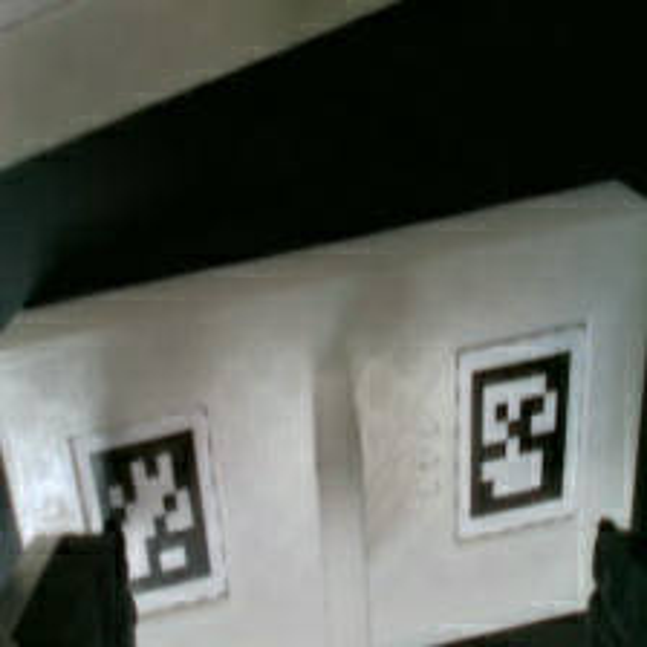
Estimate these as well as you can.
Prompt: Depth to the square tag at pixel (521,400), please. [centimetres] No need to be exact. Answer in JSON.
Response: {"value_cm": 9}

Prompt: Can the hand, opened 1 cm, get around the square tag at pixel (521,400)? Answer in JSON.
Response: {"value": false}

